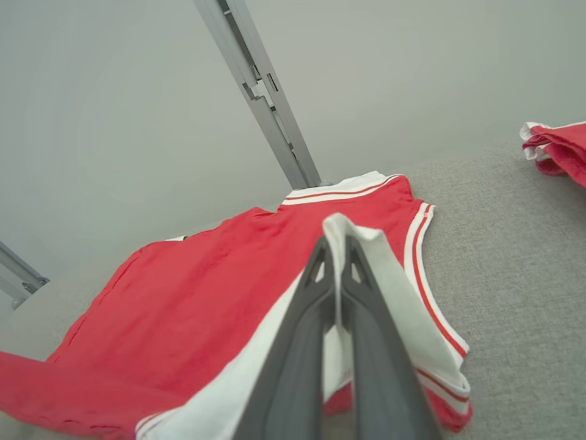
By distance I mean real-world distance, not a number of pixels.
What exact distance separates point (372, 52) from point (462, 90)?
0.642 feet

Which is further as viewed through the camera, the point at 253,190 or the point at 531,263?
the point at 253,190

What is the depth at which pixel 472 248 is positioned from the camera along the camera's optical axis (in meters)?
0.222

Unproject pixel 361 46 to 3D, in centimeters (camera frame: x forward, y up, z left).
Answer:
(55.7, 32.8, -12.9)

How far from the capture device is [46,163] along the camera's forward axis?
810 mm

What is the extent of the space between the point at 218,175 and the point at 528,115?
2.300ft

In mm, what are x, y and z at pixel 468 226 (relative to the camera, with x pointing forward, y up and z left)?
(243, -6, -149)

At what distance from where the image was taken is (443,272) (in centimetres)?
21.8

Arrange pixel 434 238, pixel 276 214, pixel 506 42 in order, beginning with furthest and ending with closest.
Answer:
pixel 506 42 > pixel 276 214 > pixel 434 238

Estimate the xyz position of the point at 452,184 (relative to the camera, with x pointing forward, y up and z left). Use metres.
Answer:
(0.302, 0.038, -0.167)

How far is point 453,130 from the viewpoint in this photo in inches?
24.09

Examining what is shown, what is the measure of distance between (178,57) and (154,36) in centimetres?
5.4

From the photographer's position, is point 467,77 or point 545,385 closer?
point 545,385

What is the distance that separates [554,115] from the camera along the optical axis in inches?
21.90

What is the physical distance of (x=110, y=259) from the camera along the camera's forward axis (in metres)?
0.551

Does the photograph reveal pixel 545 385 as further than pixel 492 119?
No

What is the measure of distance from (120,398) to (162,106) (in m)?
0.609

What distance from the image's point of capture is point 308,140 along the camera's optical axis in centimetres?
68.4

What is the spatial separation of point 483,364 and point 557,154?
0.174 m

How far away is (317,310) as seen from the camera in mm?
74

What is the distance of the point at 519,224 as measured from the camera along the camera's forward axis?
8.72 inches

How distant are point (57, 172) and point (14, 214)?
0.819 ft

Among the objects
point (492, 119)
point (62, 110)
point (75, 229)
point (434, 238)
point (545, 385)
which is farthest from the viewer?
point (75, 229)
